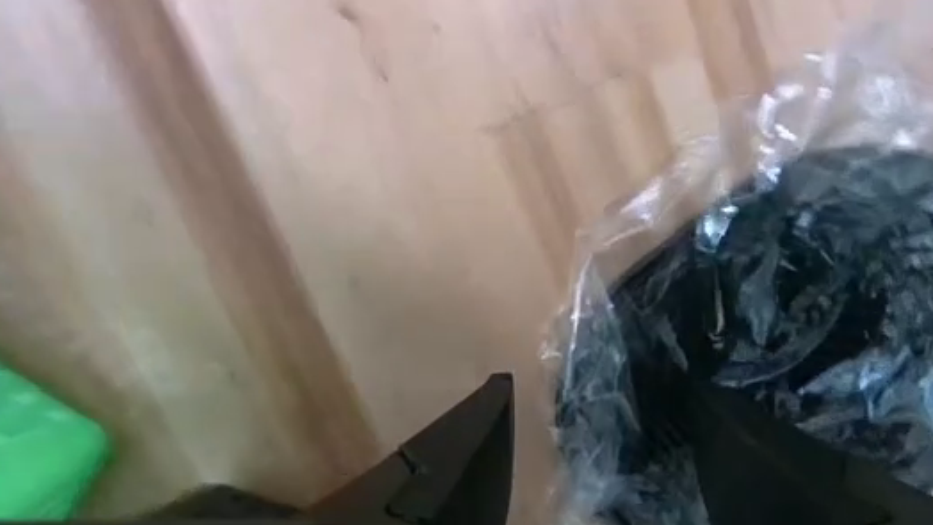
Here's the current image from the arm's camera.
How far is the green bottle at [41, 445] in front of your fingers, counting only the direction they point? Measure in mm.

15 mm

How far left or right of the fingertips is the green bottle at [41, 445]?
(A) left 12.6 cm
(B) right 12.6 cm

A

